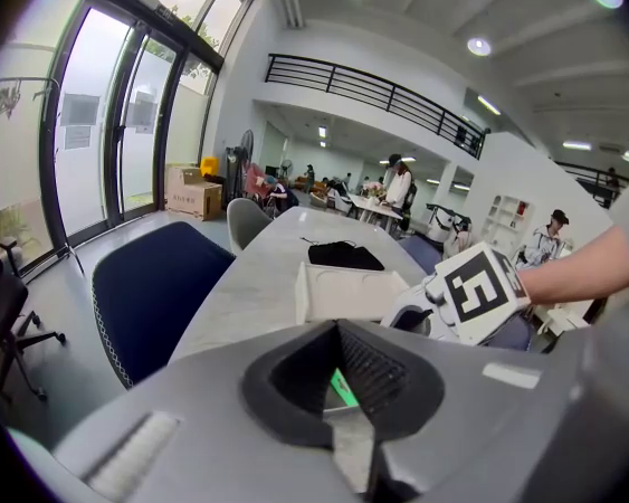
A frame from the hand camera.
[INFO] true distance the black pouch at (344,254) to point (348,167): 5.14 meters
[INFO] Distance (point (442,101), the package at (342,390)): 5.19 meters
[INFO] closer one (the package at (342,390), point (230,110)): The package at (342,390)
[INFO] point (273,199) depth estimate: 2.93 meters
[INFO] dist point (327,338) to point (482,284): 0.14 meters
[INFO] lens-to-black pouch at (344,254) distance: 0.55 meters
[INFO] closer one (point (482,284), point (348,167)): Point (482,284)
